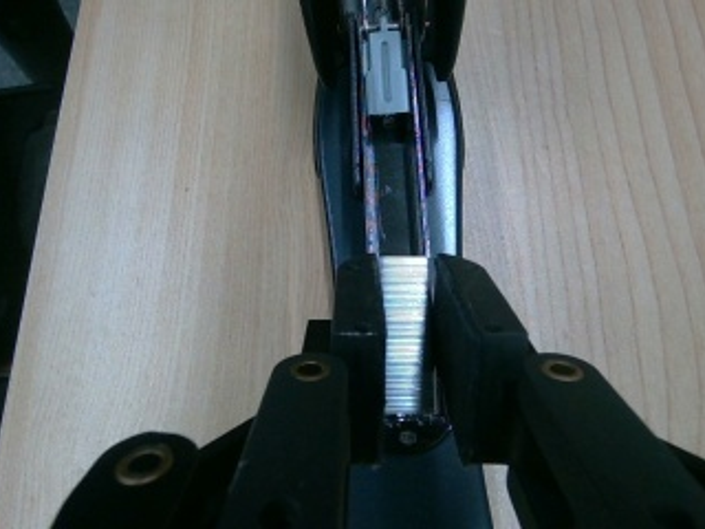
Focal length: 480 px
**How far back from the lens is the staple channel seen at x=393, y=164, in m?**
About 0.142 meters.

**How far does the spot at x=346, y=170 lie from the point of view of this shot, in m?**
About 0.159 meters.

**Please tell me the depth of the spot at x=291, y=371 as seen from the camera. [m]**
About 0.071 meters.

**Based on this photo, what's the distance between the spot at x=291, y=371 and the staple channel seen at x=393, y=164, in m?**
About 0.087 meters.

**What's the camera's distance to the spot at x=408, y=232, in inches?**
About 5.1 inches.

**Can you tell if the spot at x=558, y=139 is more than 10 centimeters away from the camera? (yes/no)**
Yes.

